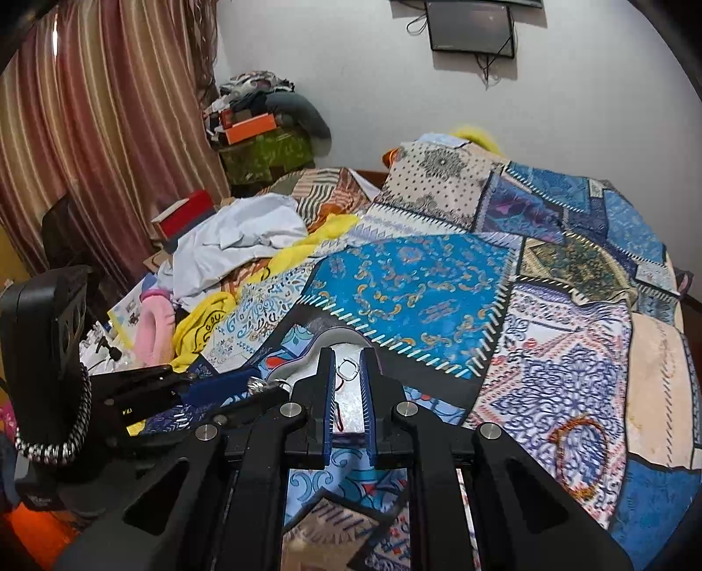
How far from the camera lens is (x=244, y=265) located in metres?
0.672

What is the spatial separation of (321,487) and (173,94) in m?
1.992

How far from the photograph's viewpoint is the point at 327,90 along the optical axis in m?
1.310

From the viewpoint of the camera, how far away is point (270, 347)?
28.0 centimetres

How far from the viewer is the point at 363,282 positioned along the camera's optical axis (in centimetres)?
31.0

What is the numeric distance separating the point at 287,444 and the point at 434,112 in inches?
59.54

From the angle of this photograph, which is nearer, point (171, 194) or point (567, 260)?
point (567, 260)

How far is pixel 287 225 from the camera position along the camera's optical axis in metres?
0.796

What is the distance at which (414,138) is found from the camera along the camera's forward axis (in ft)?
4.228

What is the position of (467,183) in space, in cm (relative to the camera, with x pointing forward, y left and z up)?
(50.7, -27.1, 23.1)

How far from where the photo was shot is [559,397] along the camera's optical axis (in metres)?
0.142

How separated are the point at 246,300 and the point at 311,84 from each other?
5.294ft

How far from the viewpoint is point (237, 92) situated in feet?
4.029

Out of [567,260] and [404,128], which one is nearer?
[567,260]

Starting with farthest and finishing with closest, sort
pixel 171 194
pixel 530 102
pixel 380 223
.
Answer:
1. pixel 171 194
2. pixel 530 102
3. pixel 380 223

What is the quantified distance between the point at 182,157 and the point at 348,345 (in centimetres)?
175.3

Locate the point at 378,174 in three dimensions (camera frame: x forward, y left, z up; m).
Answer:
(0.912, -0.132, 0.421)
